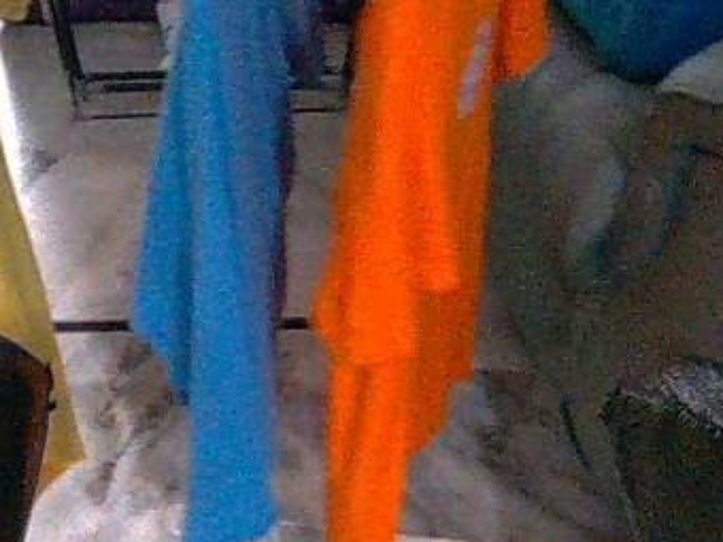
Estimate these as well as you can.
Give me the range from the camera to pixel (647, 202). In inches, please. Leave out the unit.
36.7
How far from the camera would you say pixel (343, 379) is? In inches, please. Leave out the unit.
25.9
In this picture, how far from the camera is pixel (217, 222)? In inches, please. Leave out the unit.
20.7
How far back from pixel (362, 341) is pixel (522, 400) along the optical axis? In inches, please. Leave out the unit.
24.1
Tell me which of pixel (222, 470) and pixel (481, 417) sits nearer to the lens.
pixel (222, 470)
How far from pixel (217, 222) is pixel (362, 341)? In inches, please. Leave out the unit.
5.1
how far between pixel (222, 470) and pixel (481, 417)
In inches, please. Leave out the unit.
25.1
